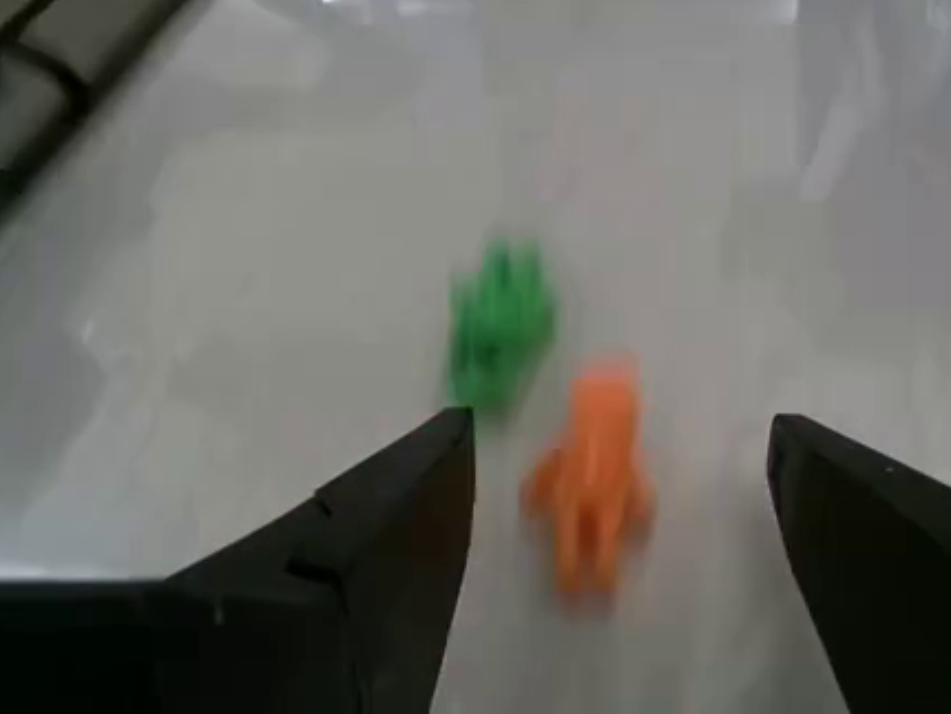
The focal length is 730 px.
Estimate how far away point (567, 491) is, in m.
0.121
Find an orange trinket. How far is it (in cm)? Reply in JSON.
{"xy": [589, 496], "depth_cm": 11.9}
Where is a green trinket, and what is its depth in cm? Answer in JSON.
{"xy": [500, 321], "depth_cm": 14.1}
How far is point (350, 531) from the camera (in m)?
0.068
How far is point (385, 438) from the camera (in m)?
0.133
